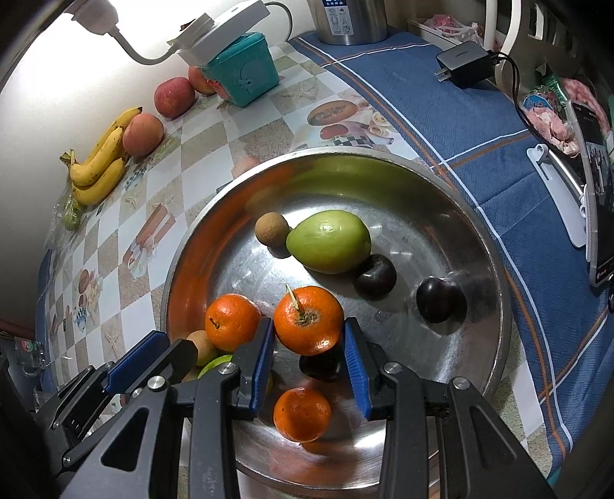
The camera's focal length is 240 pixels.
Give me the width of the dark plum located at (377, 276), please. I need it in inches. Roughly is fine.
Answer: 1 inch
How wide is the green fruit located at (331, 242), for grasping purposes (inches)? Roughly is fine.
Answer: 2 inches
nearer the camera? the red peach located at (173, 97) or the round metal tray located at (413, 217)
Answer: the round metal tray
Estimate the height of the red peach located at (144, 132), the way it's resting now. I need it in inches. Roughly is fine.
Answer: 2 inches
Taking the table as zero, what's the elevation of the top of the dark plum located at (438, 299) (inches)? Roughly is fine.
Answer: 1 inch
